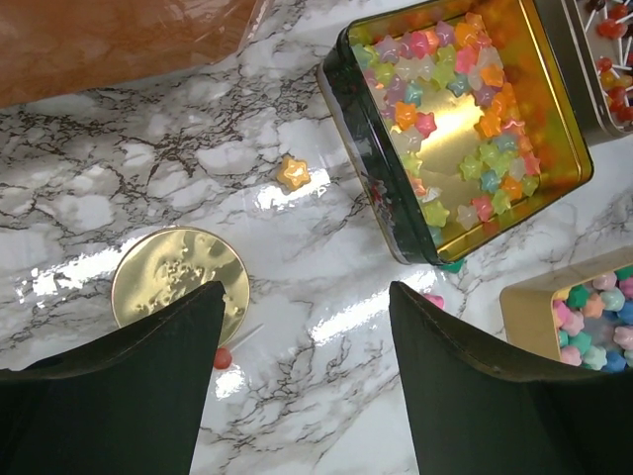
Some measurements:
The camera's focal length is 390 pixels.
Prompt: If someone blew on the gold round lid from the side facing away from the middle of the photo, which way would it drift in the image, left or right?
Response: Right

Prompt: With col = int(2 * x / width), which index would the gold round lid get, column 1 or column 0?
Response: Column 0

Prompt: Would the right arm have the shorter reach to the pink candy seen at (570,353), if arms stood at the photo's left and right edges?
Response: Yes

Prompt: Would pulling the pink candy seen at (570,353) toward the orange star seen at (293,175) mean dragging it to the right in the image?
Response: No

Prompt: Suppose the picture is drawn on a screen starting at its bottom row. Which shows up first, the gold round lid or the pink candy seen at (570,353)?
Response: The pink candy

